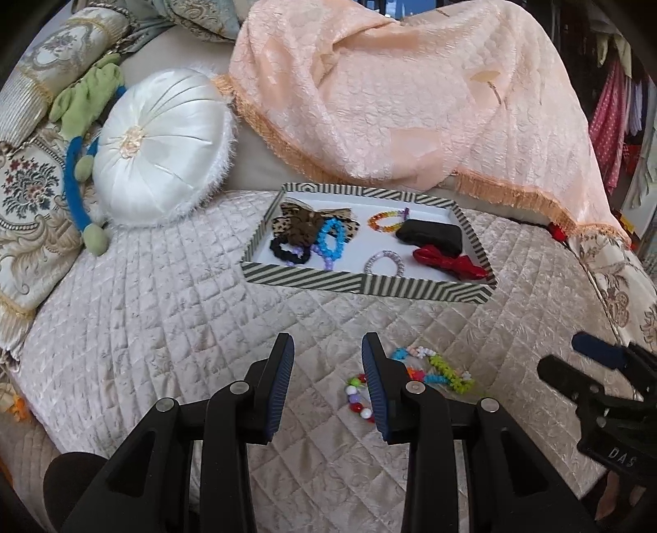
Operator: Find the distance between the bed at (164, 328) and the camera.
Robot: 0.260 metres, roughly.
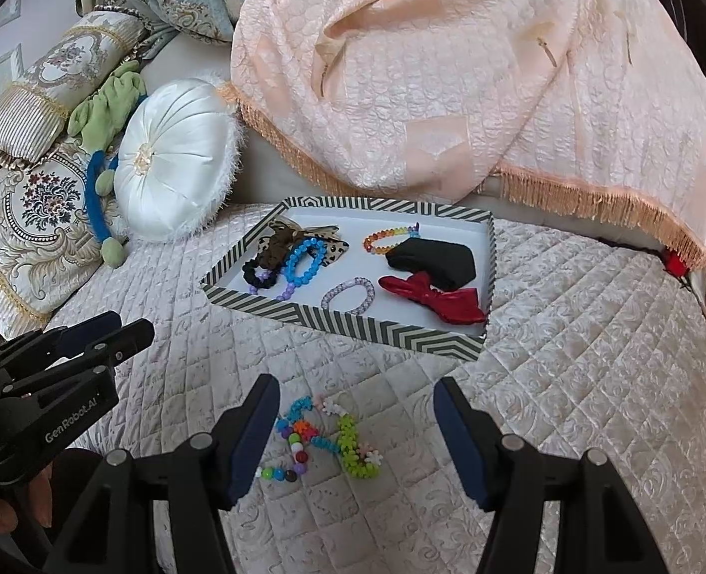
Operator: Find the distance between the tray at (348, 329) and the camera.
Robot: 0.292 metres, roughly.
